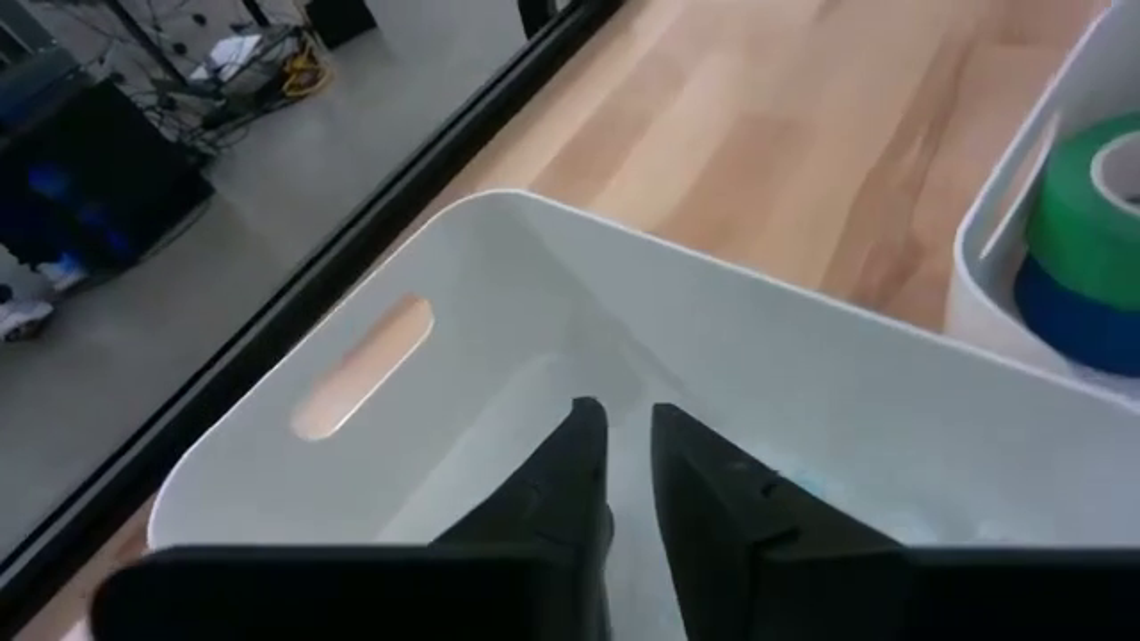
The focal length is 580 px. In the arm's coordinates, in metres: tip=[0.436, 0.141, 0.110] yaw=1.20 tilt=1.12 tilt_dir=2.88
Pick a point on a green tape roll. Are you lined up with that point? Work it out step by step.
Green tape roll: at (1091, 187)
Spot straight below the gripper: (677, 592)
Error right in the picture ≈ 0.132 m
Error up in the picture ≈ 0.077 m
Picture right, in the arm's axes = (cos(yaw), sin(yaw)) = (cos(1.20), sin(1.20)) = (0.362, 0.932)
Picture up, in the arm's axes = (-sin(yaw), cos(yaw)) = (-0.932, 0.362)
Move = error right × picture right + error up × picture up = 0.132 × (0.362, 0.932) + 0.077 × (-0.932, 0.362) = (-0.024, 0.151) m
Goal = tip + move = (0.436, 0.141) + (-0.024, 0.151) = (0.412, 0.292) m
Length of the move = √((-0.024)² + 0.151²) = 0.153 m
Lined up (within 0.02 m)? 0.153 ≥ 0.02, so no
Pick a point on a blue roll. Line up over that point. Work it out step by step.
Blue roll: at (1076, 321)
Spot straight below the gripper: (677, 592)
Error right in the picture ≈ 0.134 m
Error up in the picture ≈ 0.063 m
Picture right, in the arm's axes = (cos(yaw), sin(yaw)) = (cos(1.20), sin(1.20)) = (0.362, 0.932)
Picture up, in the arm's axes = (-sin(yaw), cos(yaw)) = (-0.932, 0.362)
Move = error right × picture right + error up × picture up = 0.134 × (0.362, 0.932) + 0.063 × (-0.932, 0.362) = (-0.010, 0.148) m
Goal = tip + move = (0.436, 0.141) + (-0.010, 0.148) = (0.426, 0.289) m
Length of the move = √((-0.010)² + 0.148²) = 0.148 m
Lined up before the move (within 0.02 m)? 0.148 ≥ 0.02, so no
